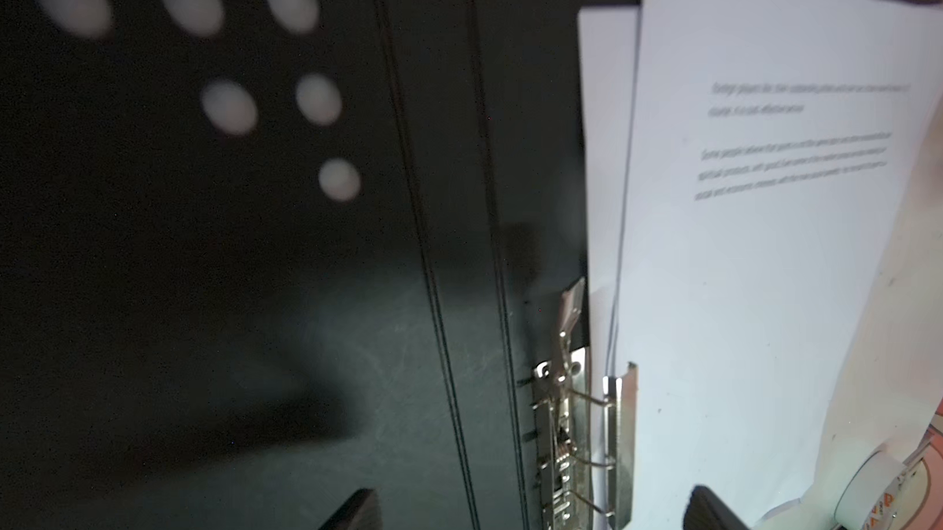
Where does the folder @ (x=268, y=313) sit laterally compared with the fingertips, in meters?
=> left by 0.056
What's the forward offset of the folder @ (x=268, y=313) from the fingertips along the tool axis, in meters? Digits only.
=> 0.014
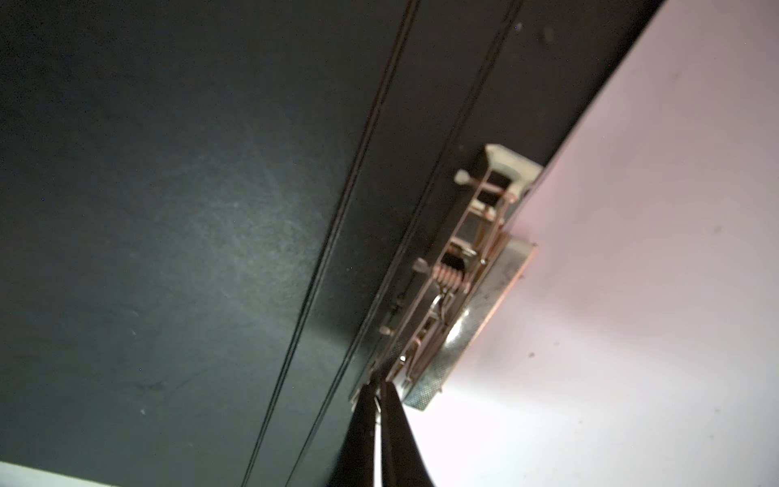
Where does the metal clip @ (x=455, y=286) sit laterally compared with the fingertips, in meters?
=> right by 0.025
What's the forward offset of the metal clip @ (x=455, y=286) from the fingertips along the tool axis, in meters? Digits only.
=> 0.005
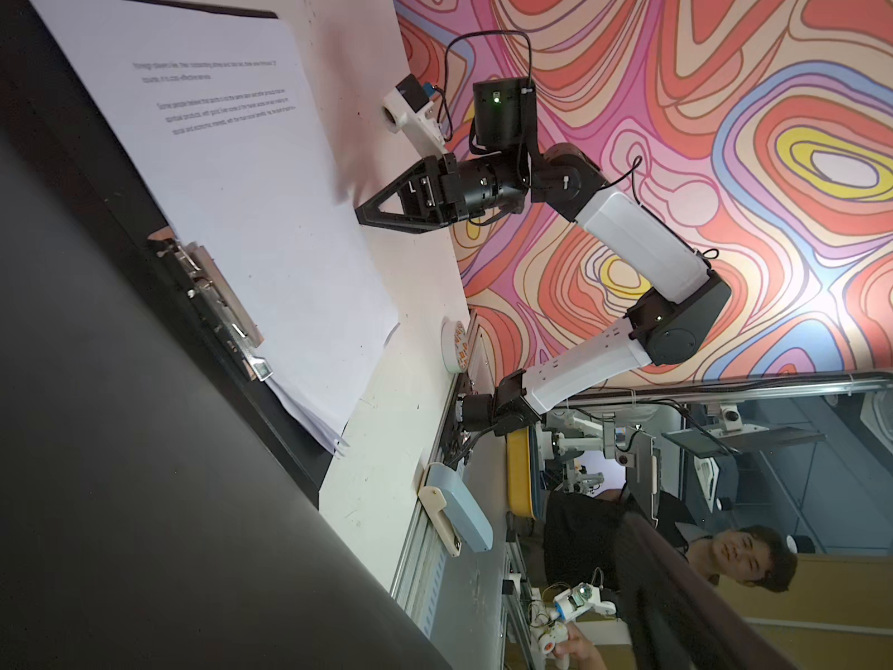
Where does the clip @ (x=216, y=307) sit laterally compared with the fingertips, in meters?
=> left by 0.147
What's the forward offset of the clip @ (x=216, y=307) from the fingertips along the tool axis, in meters? Digits only.
=> 0.154
